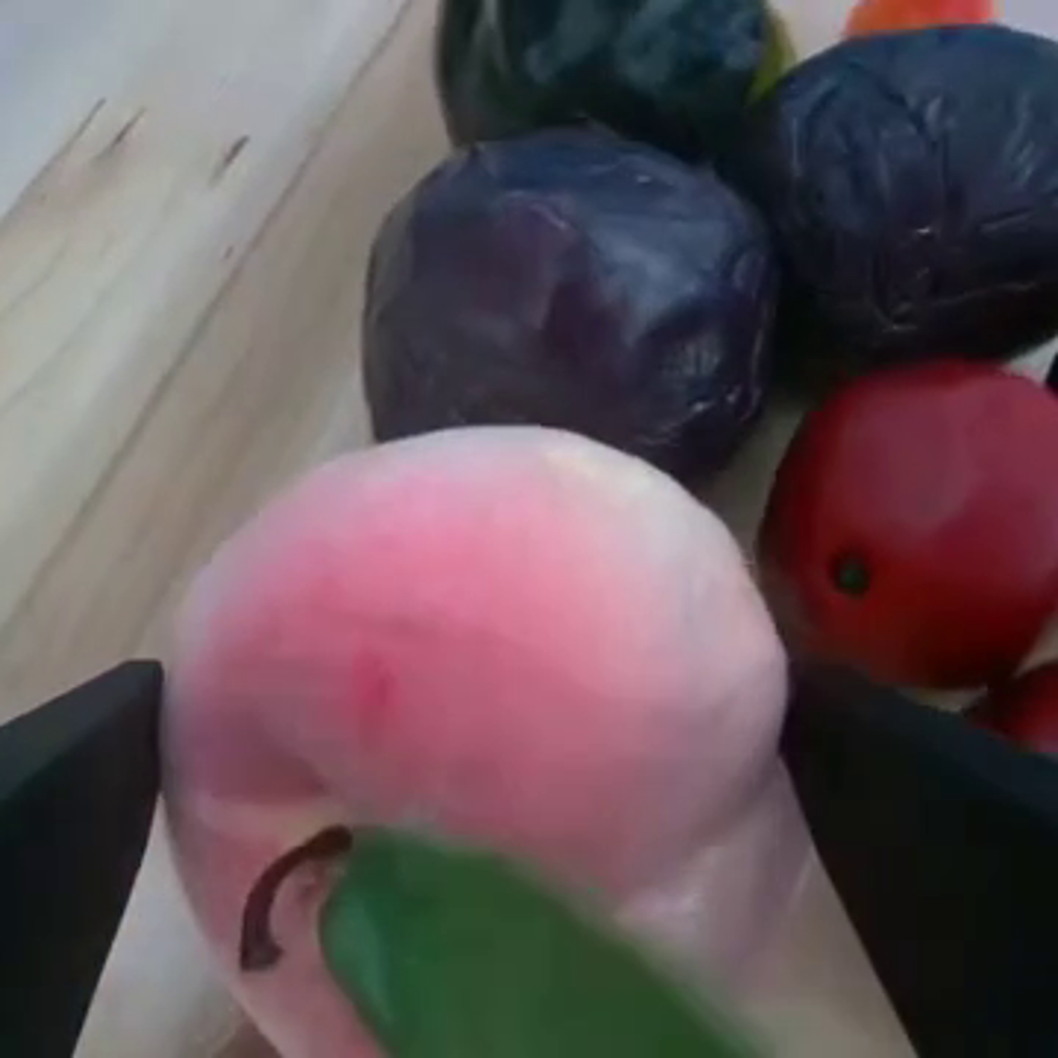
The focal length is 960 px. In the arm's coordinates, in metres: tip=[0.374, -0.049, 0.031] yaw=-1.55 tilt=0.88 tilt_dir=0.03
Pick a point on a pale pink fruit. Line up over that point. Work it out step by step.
Pale pink fruit: at (474, 677)
Where the gripper would land: (494, 704)
Gap right in the image ≈ -0.003 m
Gap up in the image ≈ -0.006 m, after correcting for the viewing angle (in raw pixels, the point is above the landing spot)
Image right, in the arm's axes = (cos(yaw), sin(yaw)) = (cos(-1.55), sin(-1.55)) = (0.021, -1.000)
Image up, in the arm's axes = (-sin(yaw), cos(yaw)) = (1.000, 0.021)
Move = gap right × image right + gap up × image up = -0.003 × (0.021, -1.000) + (-0.006) × (1.000, 0.021) = (-0.006, 0.003) m
Goal = tip + move = (0.374, -0.049) + (-0.006, 0.003) = (0.368, -0.046) m
Distance to move = √((-0.006)² + 0.003²) = 0.007 m
Lined up already (within 0.02 m)? 0.007 < 0.02, so yes
